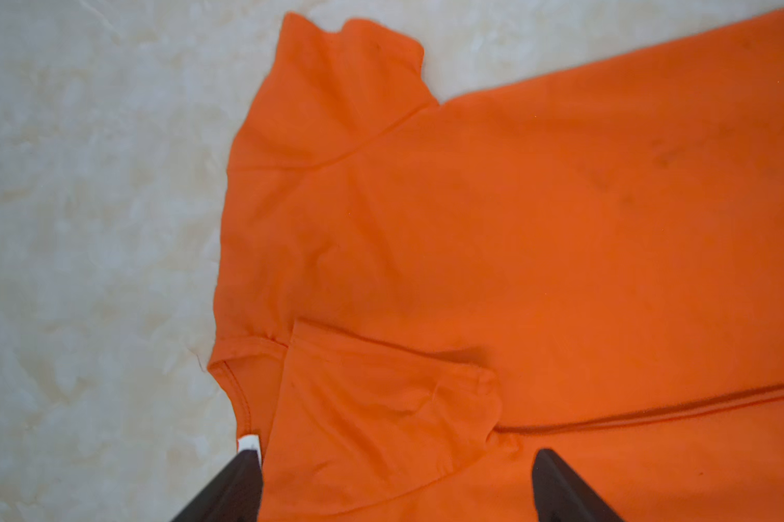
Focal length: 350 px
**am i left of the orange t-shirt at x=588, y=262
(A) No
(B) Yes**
B

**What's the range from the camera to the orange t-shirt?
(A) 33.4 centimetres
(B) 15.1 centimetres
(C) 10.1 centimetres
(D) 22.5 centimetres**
D

